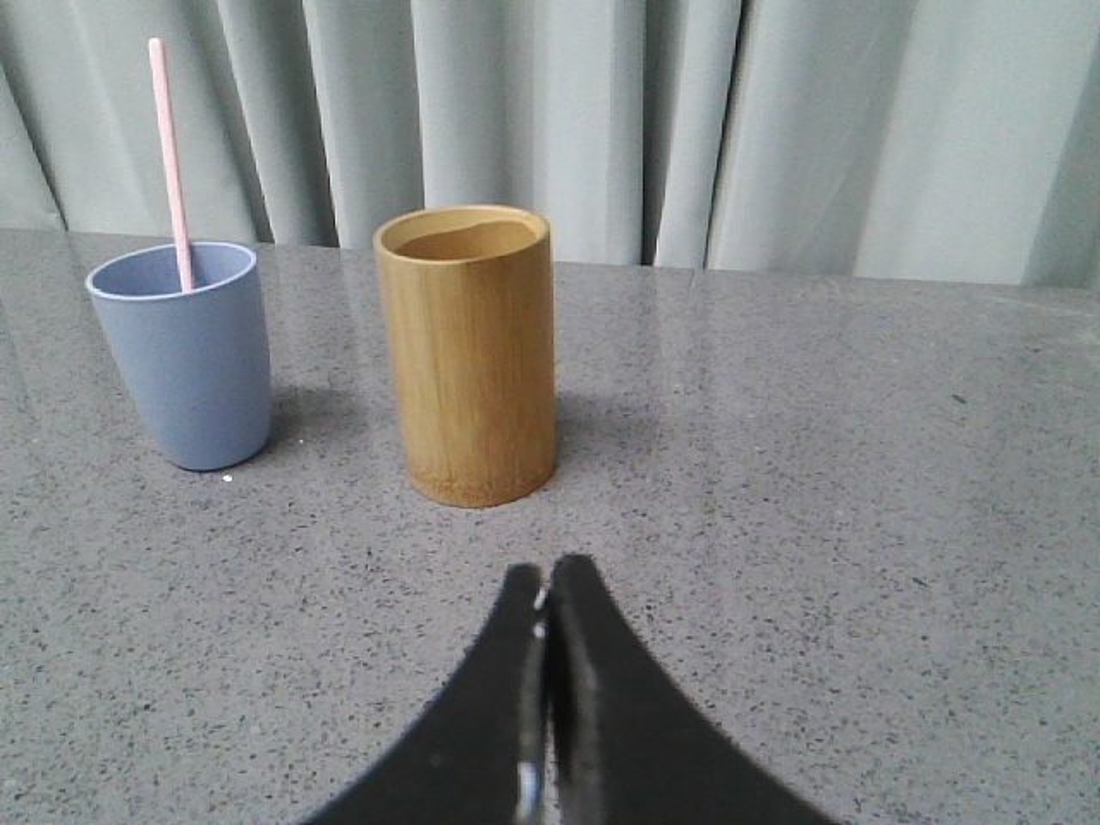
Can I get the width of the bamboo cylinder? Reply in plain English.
roughly 76 millimetres
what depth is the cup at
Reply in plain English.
403 millimetres from the camera.
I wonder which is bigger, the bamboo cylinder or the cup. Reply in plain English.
Probably the bamboo cylinder.
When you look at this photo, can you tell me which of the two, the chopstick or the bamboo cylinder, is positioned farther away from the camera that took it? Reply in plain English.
The more distant is the chopstick.
